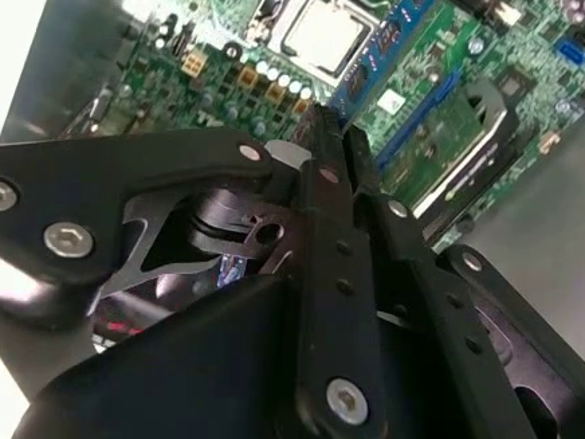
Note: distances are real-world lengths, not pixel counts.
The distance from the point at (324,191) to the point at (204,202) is 2.7 cm.
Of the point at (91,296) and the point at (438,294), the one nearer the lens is the point at (91,296).
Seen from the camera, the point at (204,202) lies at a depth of 11.2 cm.
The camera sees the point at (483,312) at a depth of 11.3 cm.
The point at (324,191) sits 12.1 cm from the camera.
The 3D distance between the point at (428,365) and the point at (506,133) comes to 19.0 cm.
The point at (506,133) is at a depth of 24.7 cm.
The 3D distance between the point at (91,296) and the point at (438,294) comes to 5.8 cm.
